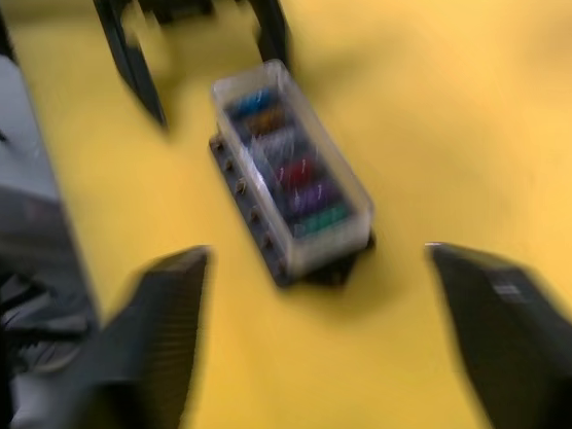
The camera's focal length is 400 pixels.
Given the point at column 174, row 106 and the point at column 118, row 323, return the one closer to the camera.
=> point at column 118, row 323
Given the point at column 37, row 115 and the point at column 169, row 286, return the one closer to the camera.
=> point at column 169, row 286
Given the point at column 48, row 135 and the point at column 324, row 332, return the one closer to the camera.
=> point at column 324, row 332
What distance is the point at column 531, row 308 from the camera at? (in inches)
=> 2.7
